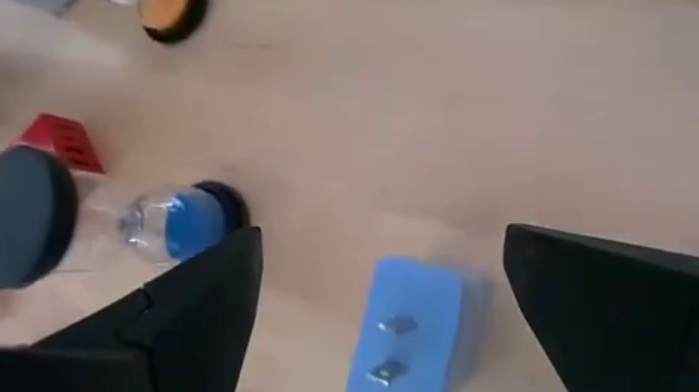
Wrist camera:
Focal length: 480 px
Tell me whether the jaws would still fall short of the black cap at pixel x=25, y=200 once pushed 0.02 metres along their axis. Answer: yes
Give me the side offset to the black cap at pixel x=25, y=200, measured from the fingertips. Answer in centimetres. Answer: left by 11.0
